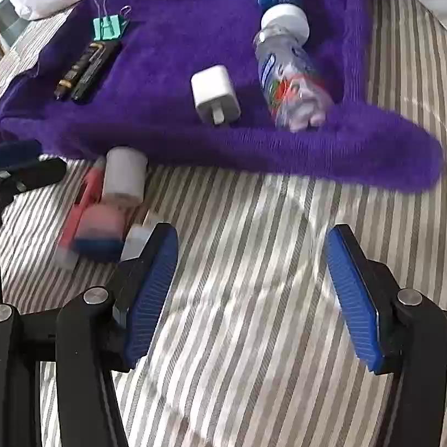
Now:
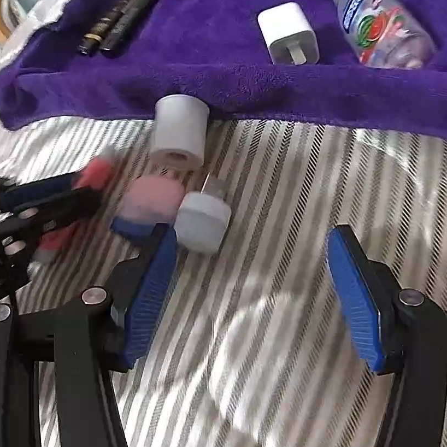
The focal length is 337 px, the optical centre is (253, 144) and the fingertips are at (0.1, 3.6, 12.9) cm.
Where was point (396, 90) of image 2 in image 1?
[289, 147]
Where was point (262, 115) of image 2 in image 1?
[191, 163]
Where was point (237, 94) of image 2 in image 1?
[170, 148]
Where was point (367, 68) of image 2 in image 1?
[270, 127]
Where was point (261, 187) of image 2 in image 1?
[189, 221]
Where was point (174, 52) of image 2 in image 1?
[128, 104]
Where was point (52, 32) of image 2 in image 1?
[30, 79]
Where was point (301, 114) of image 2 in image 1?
[221, 163]
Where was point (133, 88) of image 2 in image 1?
[94, 136]
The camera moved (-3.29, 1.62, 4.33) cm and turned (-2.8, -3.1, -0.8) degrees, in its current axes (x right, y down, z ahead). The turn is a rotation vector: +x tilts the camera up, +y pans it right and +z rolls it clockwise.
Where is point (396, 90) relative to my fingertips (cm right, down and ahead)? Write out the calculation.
Same point in image 1: (289, 147)
Lens distortion: too large to triangulate
Estimated depth ≈ 12.8 cm
Right of the camera ≈ 5.9 cm
Down from the camera ≈ -2.2 cm
Offset = (right, down, depth) - fingertips = (5.9, -2.2, 12.8) - (0.1, 3.6, 12.9) = (5.8, -5.8, -0.1) cm
Between the fingers? no
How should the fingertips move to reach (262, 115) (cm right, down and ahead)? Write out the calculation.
Same point in image 1: (191, 163)
Lens distortion: small
With the camera's turn undone = (191, 163) rotated by (2.8, 3.1, 0.8) degrees = (210, 146)
Parallax in x = 210 - 262 = -52 px
Pixels from centre = 210 - 253 = -43 px
Depth = (focal length · move right - pixels from centre · move ahead) / parallax = (337 · (-3.29) - (-43) · 4.33) / (-52) = (-1108.73 - (-186.19)) / (-52) = -922.54 / (-52) = 17.7 cm
Right of the camera = (x - centre x) · depth / focal length = (262 - 253) · 17.7 / 337 = 0.5 cm
Down from the camera = (y - centre y) · depth / focal length = (115 - 144) · 17.7 / 337 = -1.5 cm
Offset = (right, down, depth) - fingertips = (0.5, -1.5, 17.7) - (0.1, 3.6, 12.9) = (0.4, -5.1, 4.8) cm
Between the fingers? no
